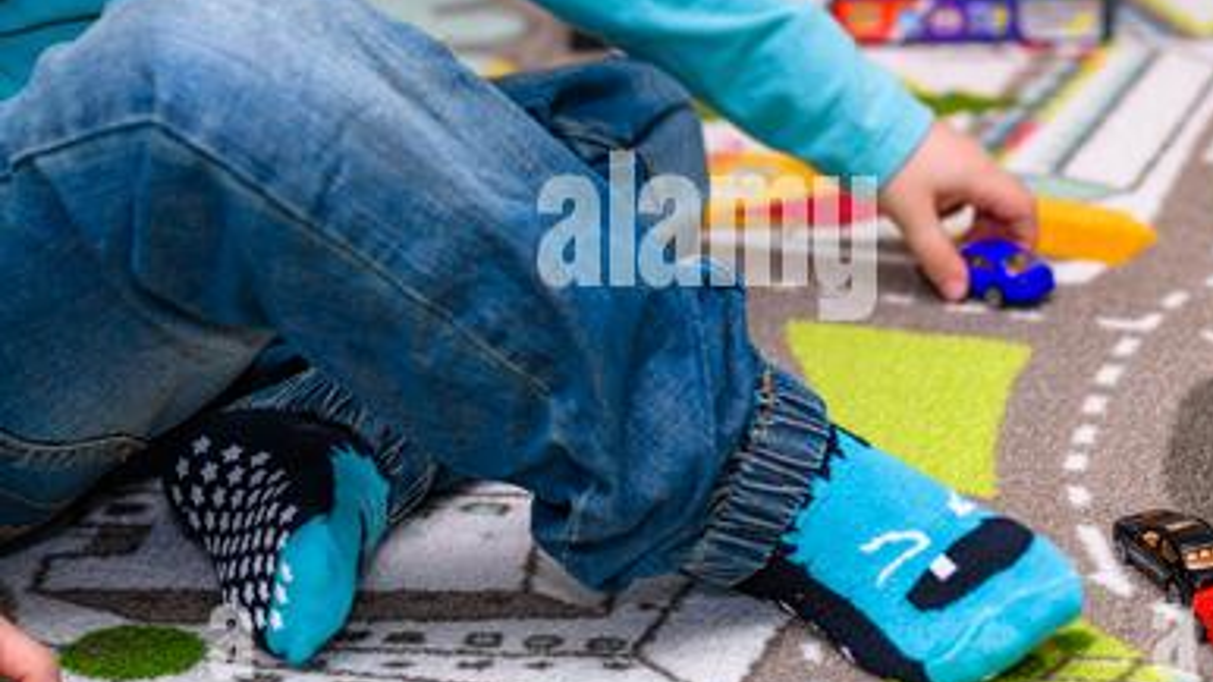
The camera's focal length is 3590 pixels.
[INFO] the jeans cuff at (x=765, y=482) depth (from camera): 1.61 metres
